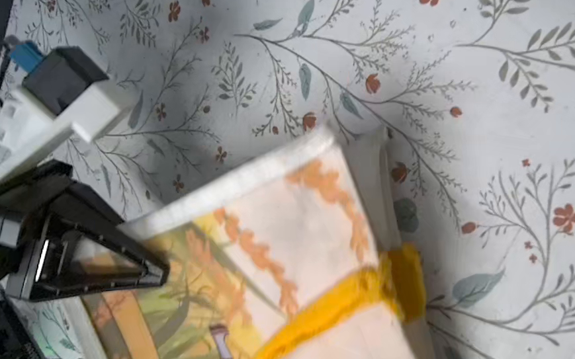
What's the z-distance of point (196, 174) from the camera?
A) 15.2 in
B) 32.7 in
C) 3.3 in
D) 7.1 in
A) 15.2 in
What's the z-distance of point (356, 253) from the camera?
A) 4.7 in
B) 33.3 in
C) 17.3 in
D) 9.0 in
D) 9.0 in
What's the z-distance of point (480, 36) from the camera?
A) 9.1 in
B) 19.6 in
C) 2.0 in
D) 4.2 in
A) 9.1 in
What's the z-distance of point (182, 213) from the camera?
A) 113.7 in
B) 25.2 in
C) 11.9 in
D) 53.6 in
C) 11.9 in
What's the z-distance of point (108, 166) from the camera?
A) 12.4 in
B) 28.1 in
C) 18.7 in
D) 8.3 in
C) 18.7 in
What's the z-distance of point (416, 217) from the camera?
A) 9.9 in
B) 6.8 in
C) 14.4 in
A) 9.9 in
